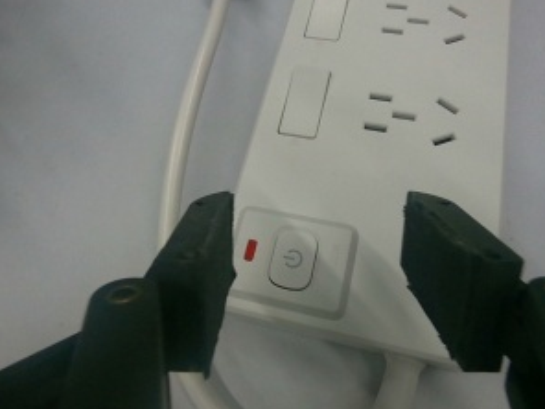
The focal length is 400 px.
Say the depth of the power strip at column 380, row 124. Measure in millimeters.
Around 139 mm
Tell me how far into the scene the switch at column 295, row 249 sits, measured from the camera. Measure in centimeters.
Around 12.3 cm
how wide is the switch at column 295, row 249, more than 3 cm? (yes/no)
No
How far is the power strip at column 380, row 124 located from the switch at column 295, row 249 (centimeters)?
Around 5.4 cm
